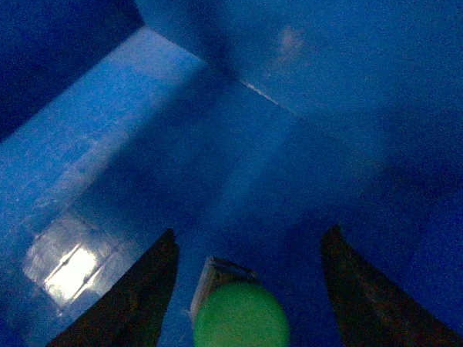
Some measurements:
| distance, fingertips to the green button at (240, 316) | 0.024 meters. |
